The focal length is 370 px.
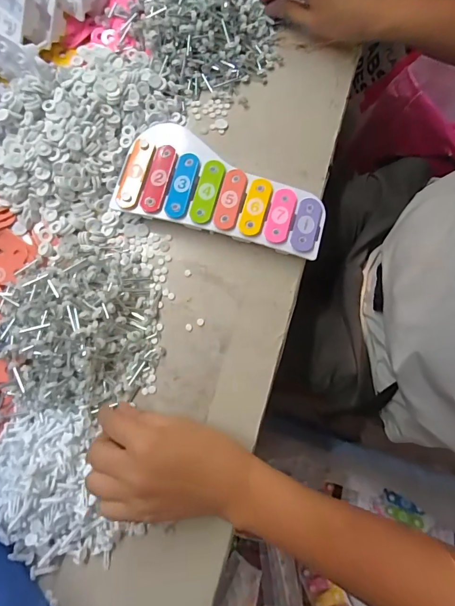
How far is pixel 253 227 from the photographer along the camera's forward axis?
37.6 centimetres

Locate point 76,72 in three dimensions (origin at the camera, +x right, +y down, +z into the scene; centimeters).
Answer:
(-18.1, -27.6, 39.0)

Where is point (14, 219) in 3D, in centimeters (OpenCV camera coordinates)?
(-24.1, -9.6, 38.6)

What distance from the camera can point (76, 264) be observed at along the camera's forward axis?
377mm

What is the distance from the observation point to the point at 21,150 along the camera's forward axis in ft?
1.185

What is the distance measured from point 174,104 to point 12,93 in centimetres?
18.2

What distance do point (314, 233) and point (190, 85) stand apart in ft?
0.817

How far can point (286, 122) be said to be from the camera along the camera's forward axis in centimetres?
43.3

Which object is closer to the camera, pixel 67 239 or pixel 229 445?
pixel 229 445

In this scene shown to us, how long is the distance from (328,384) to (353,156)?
0.507 meters

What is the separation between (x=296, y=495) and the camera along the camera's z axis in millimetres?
340

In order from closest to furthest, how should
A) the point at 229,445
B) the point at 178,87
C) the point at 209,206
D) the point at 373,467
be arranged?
the point at 229,445, the point at 209,206, the point at 178,87, the point at 373,467

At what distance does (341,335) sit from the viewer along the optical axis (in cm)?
47.1

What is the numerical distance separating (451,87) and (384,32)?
402 millimetres

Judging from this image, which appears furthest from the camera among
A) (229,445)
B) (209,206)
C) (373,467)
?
(373,467)

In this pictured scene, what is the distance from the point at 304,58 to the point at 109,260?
360 mm

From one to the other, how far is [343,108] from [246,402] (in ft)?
1.197

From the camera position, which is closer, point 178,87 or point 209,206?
point 209,206

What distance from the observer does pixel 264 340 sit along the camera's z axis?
0.400 meters

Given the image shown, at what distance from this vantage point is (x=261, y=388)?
39.7 cm

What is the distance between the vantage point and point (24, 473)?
0.339 metres

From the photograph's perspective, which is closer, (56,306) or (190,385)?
(56,306)

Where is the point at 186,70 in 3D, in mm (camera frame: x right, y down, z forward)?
(-52, -293, 418)
